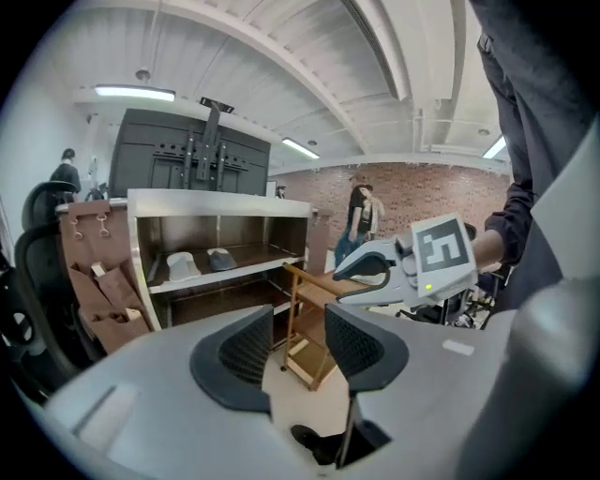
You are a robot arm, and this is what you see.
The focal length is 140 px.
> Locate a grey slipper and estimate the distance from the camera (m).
(222, 259), 0.54 meters
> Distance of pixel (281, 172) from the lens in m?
5.25 meters
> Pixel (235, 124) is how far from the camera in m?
2.28 meters
